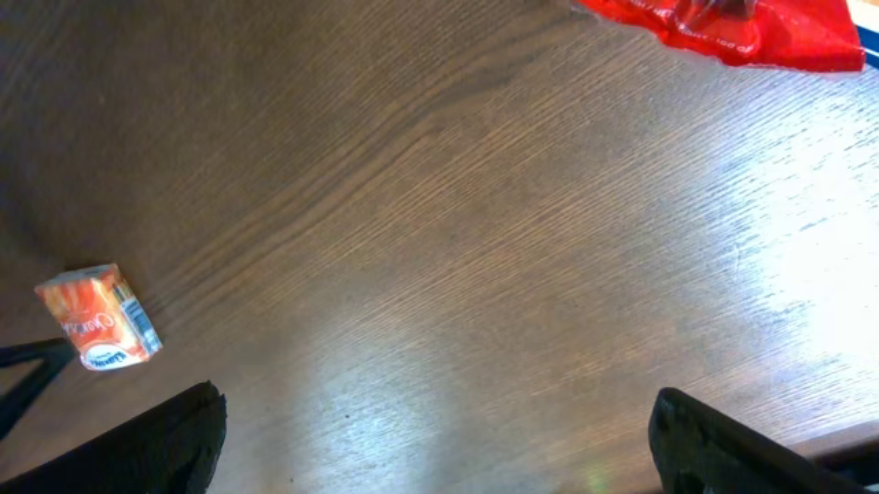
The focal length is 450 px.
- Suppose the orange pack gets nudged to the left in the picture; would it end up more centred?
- No.
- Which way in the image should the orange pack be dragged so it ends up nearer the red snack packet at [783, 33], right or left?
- Right.
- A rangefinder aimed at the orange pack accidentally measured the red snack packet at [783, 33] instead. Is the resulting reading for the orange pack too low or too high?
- Too low.
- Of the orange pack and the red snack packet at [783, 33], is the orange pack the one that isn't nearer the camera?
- Yes.
